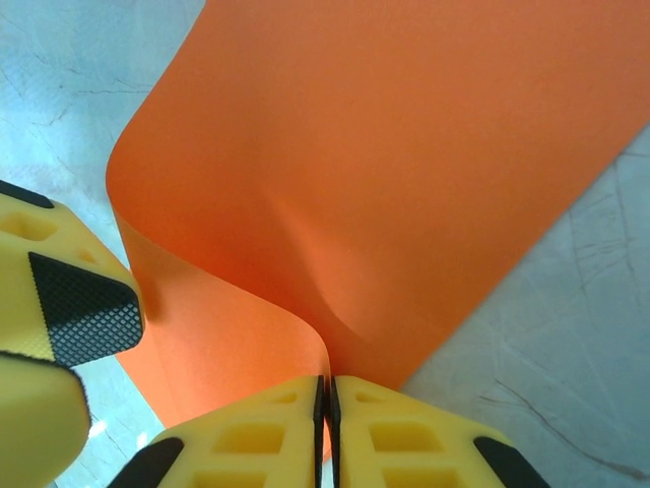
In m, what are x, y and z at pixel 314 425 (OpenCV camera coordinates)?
(-0.001, 0.031, 0.070)

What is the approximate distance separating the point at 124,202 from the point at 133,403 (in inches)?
3.39

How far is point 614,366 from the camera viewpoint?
2.51 inches

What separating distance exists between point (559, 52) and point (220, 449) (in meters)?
0.082

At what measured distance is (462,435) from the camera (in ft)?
0.205

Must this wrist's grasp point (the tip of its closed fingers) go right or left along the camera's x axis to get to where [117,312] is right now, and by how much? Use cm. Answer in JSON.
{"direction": "left", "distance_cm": 4.5}

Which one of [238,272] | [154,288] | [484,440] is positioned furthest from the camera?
[154,288]

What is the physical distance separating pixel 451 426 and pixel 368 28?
0.073 metres

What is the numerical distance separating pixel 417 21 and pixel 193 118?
65 mm

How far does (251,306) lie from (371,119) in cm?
5.8

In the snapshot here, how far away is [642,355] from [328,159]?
0.065m

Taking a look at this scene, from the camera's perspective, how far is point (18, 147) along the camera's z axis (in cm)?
18.5

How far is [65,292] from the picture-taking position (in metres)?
0.081

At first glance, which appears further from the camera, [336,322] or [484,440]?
[336,322]

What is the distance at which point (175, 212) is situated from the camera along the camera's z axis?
12.0 cm

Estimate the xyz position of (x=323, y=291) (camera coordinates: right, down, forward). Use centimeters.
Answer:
(0.1, 1.1, 9.3)

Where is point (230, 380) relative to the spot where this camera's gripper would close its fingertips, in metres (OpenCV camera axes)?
(-0.028, 0.005, 0.026)

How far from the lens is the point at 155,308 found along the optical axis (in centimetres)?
13.4

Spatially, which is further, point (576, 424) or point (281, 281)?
point (281, 281)

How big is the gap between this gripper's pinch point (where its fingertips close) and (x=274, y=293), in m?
0.028

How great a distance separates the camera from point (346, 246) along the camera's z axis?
87 millimetres

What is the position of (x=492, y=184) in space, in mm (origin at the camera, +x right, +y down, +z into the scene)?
(30, -10, 68)

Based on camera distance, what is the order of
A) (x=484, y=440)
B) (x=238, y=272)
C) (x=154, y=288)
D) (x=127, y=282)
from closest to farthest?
(x=484, y=440) → (x=127, y=282) → (x=238, y=272) → (x=154, y=288)

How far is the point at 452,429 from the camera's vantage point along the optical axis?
0.065 m

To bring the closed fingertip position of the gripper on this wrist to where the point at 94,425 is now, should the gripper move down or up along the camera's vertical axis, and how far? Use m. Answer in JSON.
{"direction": "down", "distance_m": 0.053}

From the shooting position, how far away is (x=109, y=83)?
0.132m

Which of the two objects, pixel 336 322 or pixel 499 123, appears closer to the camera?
pixel 499 123
